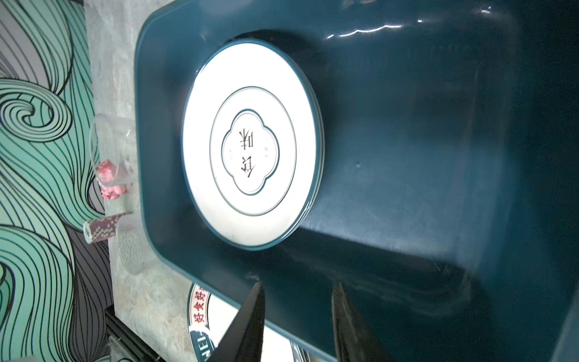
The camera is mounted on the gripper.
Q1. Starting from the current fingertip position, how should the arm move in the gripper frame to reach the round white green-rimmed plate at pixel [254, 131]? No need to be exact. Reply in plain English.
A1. Shift 4 cm to the left, 3 cm up and 14 cm forward.

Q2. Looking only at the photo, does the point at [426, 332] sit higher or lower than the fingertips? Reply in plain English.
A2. The point at [426, 332] is lower in the photo.

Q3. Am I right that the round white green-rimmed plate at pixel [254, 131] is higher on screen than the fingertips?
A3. Yes.

